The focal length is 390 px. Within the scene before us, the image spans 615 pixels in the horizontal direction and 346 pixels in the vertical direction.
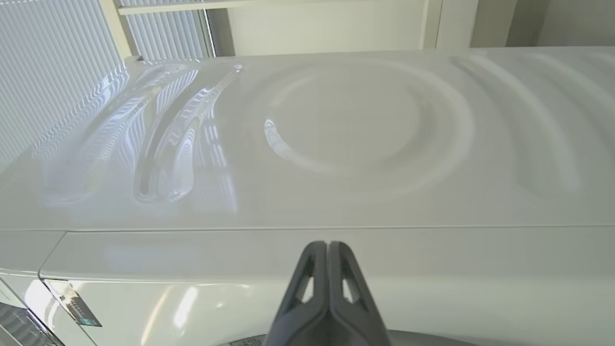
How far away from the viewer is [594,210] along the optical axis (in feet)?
0.945

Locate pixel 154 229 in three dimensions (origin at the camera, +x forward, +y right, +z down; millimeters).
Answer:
(316, -124, 46)

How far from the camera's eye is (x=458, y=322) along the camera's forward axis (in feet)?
0.880

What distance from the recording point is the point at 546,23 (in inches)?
33.65

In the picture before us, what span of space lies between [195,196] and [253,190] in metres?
0.051

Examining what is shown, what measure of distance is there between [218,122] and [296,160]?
0.395ft

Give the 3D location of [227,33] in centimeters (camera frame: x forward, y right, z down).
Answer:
(101.4, -20.4, -35.5)

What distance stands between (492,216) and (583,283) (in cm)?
7.3

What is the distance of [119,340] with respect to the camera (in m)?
0.331

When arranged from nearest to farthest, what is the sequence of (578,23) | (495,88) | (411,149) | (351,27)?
(411,149) → (495,88) → (578,23) → (351,27)

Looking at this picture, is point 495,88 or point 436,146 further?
point 495,88

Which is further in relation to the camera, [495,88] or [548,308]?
[495,88]

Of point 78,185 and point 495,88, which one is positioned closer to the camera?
point 78,185

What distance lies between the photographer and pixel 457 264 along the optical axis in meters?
0.263

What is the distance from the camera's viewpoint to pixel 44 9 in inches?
38.79

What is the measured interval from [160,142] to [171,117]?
0.051 m

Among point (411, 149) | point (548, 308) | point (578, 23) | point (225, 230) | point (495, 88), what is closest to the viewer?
point (548, 308)

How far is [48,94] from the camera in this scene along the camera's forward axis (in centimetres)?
112.1

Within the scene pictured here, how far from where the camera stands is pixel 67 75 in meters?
1.079

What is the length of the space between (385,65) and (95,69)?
2.886ft

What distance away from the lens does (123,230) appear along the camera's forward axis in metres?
0.317

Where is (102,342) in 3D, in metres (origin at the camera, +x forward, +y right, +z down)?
(0.336, -0.180, 0.149)

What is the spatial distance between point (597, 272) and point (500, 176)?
0.346ft
